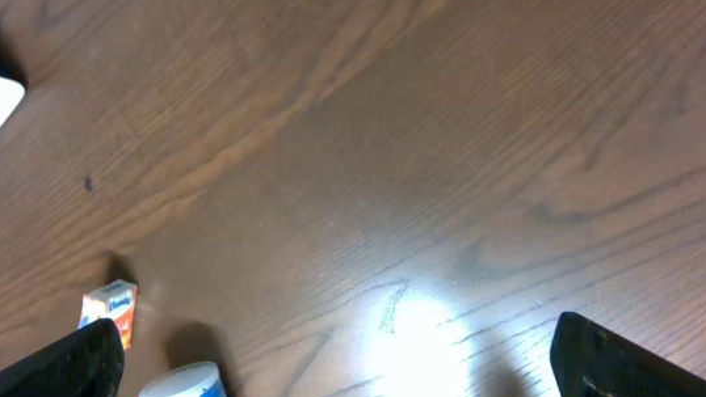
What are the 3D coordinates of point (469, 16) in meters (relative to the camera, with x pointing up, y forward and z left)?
(0.150, 0.354, -0.095)

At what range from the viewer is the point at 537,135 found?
35.7cm

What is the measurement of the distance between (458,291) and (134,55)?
0.38 metres

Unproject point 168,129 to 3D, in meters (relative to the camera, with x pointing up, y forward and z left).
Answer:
(0.069, 0.412, 0.183)

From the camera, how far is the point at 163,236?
1.407ft

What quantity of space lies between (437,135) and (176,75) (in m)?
0.25

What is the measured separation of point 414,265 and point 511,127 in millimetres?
144

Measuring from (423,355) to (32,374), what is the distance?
371 mm

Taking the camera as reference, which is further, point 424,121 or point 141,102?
point 141,102

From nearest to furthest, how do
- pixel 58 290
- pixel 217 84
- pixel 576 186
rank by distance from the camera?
pixel 576 186
pixel 217 84
pixel 58 290

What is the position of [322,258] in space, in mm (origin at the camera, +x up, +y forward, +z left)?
(-57, 403, 30)

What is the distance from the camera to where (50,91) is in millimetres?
428

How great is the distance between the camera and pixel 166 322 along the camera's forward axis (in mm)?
442

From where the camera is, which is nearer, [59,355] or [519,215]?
[59,355]

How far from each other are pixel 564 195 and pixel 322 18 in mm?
256

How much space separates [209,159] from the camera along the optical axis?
0.41 metres

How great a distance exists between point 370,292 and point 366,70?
0.20 m

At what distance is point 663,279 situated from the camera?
1.169 ft

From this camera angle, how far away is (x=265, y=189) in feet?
1.32

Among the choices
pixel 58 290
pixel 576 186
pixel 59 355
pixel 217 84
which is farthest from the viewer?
pixel 58 290

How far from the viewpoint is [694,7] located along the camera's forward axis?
1.076 feet

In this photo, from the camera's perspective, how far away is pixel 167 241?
1.407 ft
